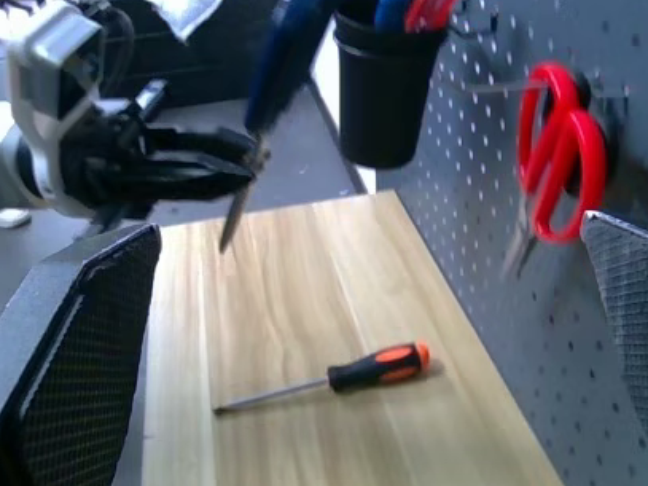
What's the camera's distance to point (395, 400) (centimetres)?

~49.8 centimeters

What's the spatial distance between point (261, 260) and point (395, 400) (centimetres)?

~22.1 centimeters

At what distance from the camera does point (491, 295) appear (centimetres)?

~51.1 centimeters

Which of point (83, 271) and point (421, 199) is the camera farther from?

point (421, 199)

